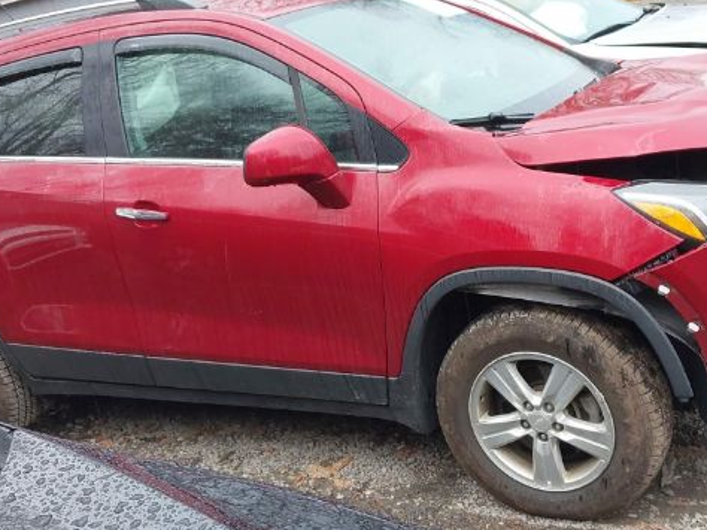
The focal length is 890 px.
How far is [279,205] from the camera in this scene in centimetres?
308

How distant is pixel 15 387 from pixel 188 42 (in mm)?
1844

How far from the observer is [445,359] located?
296 cm

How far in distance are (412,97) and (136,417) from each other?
7.53ft

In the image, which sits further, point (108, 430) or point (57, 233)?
point (108, 430)

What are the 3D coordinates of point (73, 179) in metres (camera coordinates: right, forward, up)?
(-1.08, 3.54, 0.33)

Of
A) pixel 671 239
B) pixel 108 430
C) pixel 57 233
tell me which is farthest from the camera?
pixel 108 430

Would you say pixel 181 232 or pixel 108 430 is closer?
pixel 181 232

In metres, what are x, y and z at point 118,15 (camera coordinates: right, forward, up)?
(-0.93, 3.62, 0.99)

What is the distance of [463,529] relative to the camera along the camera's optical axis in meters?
3.03

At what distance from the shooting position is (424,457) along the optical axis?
355 centimetres

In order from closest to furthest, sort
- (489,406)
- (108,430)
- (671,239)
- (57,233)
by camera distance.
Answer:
(671,239) → (489,406) → (57,233) → (108,430)

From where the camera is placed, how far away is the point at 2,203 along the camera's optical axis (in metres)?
3.73

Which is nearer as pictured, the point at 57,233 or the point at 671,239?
the point at 671,239

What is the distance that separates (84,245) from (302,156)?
120cm

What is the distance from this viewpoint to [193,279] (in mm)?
3338

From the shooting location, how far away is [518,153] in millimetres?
2763

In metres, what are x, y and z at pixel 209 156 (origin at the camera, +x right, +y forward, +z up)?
(-0.52, 3.27, 0.39)

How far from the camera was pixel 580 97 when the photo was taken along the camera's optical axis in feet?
10.5

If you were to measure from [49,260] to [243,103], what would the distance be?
1.09 meters

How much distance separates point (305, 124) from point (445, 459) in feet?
4.66

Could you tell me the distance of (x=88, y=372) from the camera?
151 inches

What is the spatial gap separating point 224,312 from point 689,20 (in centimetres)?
495
